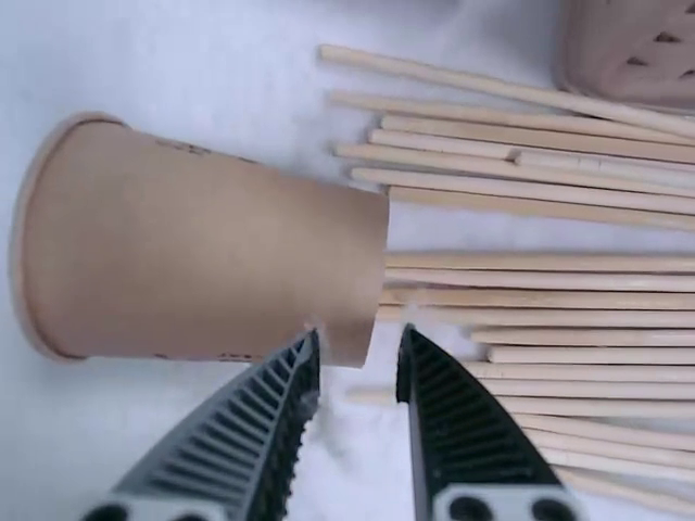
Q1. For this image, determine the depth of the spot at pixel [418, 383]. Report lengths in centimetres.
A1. 10.9 centimetres

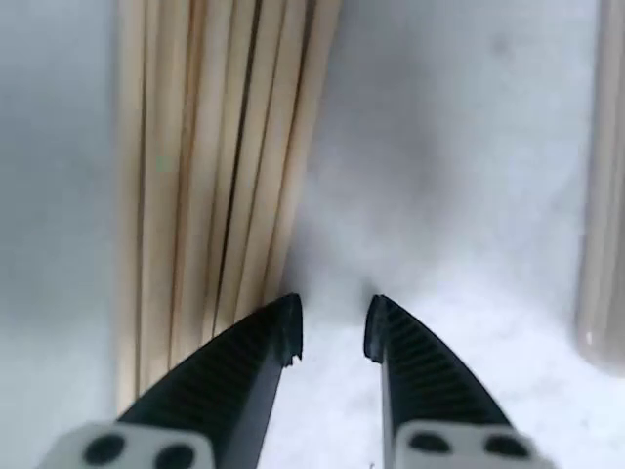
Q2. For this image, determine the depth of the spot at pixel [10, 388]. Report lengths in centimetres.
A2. 14.0 centimetres

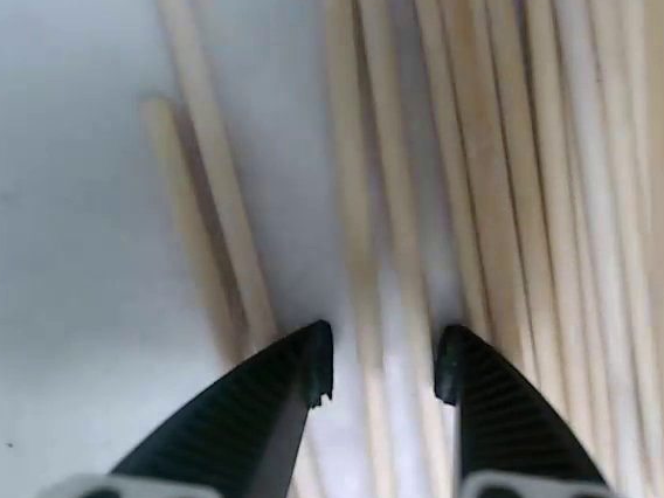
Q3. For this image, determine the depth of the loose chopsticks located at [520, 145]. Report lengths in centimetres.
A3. 12.7 centimetres

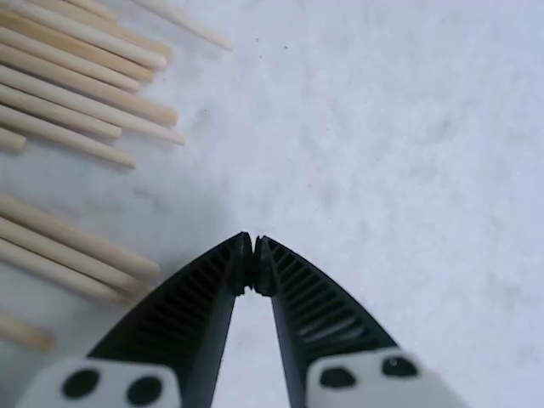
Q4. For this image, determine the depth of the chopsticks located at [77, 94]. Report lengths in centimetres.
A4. 15.0 centimetres

